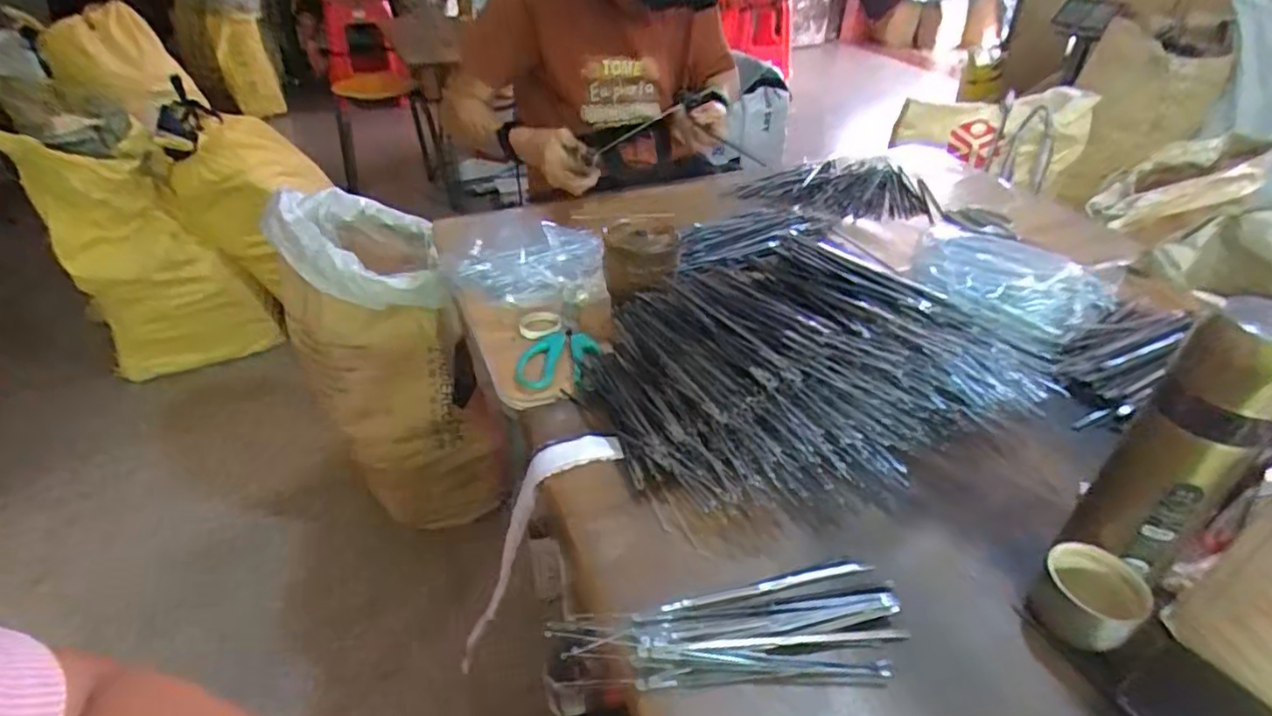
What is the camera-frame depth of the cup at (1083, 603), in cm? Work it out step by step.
Opposite edges: (1045, 559), (1152, 613)
True span across the view ≈ 8.5 cm
Span in the image = √((1152 - 1045)² + (613 - 559)²) = 120 px
Focal length ≈ 660 px
Depth = focal length × true span / span in the image = 660 × 8.5 / 120 = 46.8 cm
